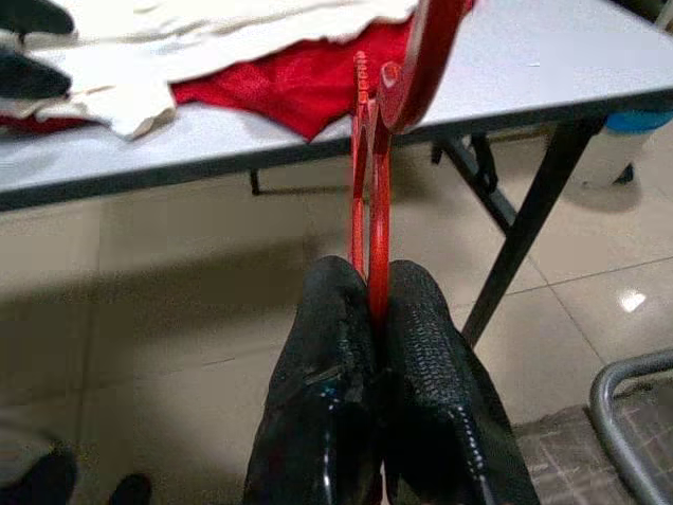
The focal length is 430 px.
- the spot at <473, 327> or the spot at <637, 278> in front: spot at <473, 327>
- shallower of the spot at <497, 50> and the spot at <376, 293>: spot at <376, 293>
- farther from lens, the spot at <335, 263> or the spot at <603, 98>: spot at <603, 98>
